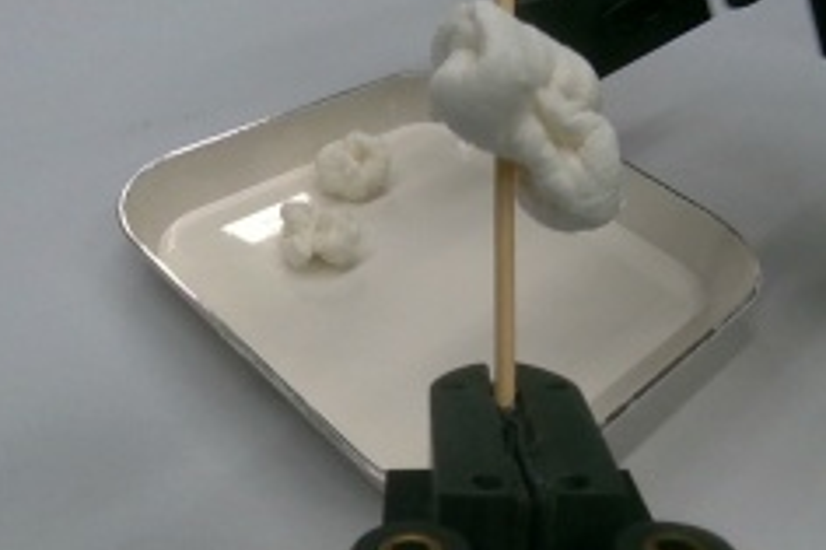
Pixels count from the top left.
**Question:** Roughly how long would you say the white marshmallow at 516,85 is in cm? Round it.
**Answer:** 4 cm.

**Question:** check: width of the white marshmallow at 516,85 < 3.8 cm?
**Answer:** Yes.

**Question:** Of the tray and the white marshmallow at 516,85, which lies nearer to the camera?
**Answer:** The white marshmallow.

**Question:** distance the tray at 638,289 and the white marshmallow at 516,85
(in cm) Round it.
**Answer:** 16 cm.

